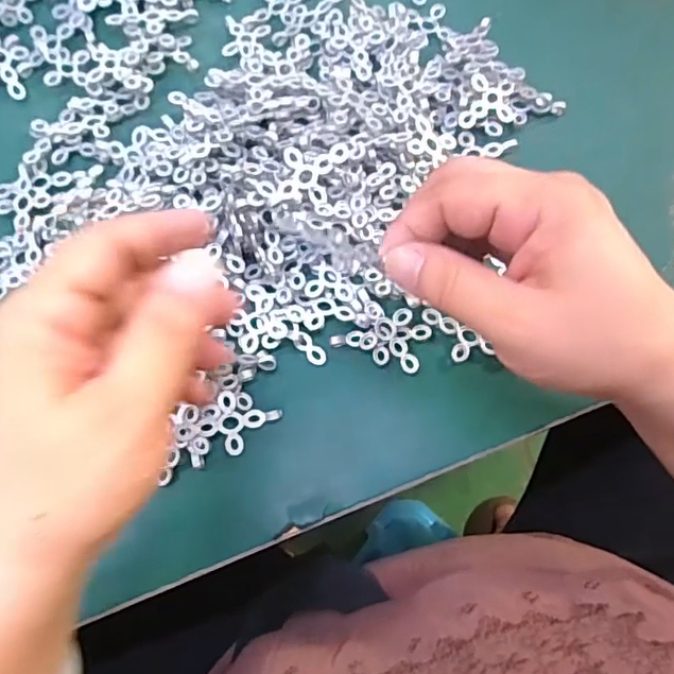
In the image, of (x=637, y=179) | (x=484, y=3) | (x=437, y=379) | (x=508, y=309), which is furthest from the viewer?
(x=484, y=3)

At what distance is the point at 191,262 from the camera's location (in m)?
0.18

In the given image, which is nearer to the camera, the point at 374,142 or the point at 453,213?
the point at 453,213

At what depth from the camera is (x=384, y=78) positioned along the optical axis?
0.33m

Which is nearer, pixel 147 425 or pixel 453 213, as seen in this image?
pixel 147 425

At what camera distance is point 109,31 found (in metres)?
0.36

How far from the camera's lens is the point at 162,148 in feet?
1.07

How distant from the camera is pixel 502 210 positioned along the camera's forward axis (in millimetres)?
199

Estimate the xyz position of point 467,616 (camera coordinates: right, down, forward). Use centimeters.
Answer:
(5.2, 11.1, 22.5)

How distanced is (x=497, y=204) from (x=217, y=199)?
0.508 feet

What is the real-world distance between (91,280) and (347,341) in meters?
0.14

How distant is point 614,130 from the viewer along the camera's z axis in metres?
0.33

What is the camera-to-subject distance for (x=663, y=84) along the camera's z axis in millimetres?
340

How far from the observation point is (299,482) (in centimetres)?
28.5

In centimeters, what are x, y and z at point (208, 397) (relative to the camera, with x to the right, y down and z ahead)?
(-6.1, 3.0, 28.6)

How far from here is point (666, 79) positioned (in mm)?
341

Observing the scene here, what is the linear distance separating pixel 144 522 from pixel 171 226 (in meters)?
0.15

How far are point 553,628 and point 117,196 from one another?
0.28 metres

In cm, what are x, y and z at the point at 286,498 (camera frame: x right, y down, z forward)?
(-2.4, 7.8, 28.2)

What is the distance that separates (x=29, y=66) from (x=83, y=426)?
10.98 inches

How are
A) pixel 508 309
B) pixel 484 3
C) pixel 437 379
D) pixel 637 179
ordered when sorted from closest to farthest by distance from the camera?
pixel 508 309 → pixel 437 379 → pixel 637 179 → pixel 484 3

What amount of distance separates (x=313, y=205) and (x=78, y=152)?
0.456ft
